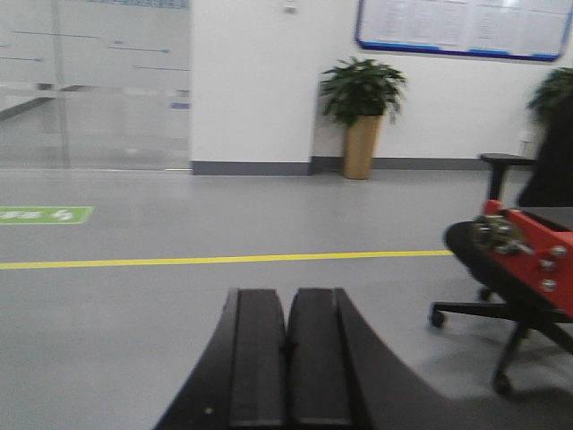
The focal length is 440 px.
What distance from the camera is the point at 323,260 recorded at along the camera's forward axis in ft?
7.171

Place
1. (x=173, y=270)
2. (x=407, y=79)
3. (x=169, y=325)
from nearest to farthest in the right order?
1. (x=169, y=325)
2. (x=173, y=270)
3. (x=407, y=79)

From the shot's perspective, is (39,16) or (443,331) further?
(39,16)

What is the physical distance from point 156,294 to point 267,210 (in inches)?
43.79

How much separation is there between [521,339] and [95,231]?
2002mm

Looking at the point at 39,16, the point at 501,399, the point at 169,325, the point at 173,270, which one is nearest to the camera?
the point at 501,399

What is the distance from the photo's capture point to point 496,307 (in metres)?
1.653

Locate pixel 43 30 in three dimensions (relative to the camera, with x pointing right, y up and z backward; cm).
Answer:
(-162.0, 113.7, -294.9)

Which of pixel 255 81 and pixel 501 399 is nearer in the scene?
pixel 501 399

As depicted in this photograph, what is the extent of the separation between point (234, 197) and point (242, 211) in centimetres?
25.9

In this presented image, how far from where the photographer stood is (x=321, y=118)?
11.836 ft

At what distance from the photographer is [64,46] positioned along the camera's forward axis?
3004mm

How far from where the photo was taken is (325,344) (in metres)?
0.100

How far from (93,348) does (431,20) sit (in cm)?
346.5

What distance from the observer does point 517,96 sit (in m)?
3.980

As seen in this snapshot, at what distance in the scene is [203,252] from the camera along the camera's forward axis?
2179 millimetres

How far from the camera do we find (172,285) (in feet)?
6.133

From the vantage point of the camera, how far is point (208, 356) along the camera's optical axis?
96mm

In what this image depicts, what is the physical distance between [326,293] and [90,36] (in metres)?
3.389

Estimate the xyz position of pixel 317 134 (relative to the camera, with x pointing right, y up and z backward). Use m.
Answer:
(0.254, 0.545, -3.647)

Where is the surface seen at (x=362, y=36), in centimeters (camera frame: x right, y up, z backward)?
(60.9, 132.8, -357.3)

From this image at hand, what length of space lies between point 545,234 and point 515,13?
149.34 inches

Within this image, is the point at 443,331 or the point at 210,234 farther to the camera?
the point at 210,234
